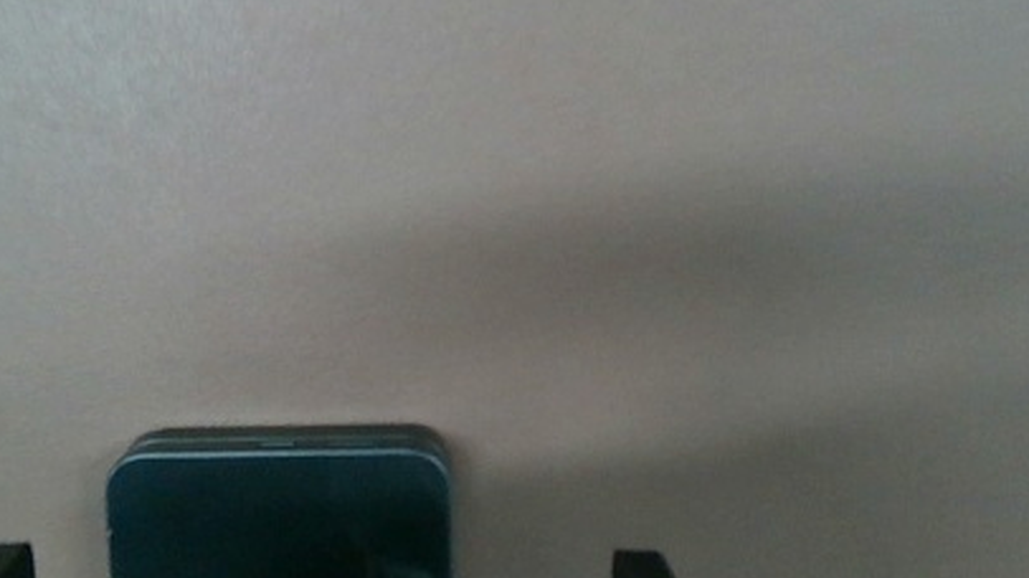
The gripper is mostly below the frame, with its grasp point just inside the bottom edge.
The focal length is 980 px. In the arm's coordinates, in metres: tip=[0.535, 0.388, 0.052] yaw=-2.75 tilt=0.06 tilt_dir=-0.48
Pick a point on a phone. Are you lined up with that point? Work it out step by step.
Phone: pixel (280, 556)
Going straight down, the gripper lands at: (350, 493)
Gap right in the image ≈ -0.015 m
Gap up in the image ≈ -0.013 m
Image right, in the arm's axes = (cos(yaw), sin(yaw)) = (cos(-2.75), sin(-2.75)) = (-0.924, -0.382)
Image up, in the arm's axes = (-sin(yaw), cos(yaw)) = (0.382, -0.924)
Move = gap right × image right + gap up × image up = -0.015 × (-0.924, -0.382) + (-0.013) × (0.382, -0.924) = (0.009, 0.018) m
New position = tip + move = (0.535, 0.388) + (0.009, 0.018) = (0.544, 0.406) m
Distance to move = √(0.009² + 0.018²) = 0.02012 m
Lined up (within 0.02 m)? 0.02012 ≥ 0.02, so no
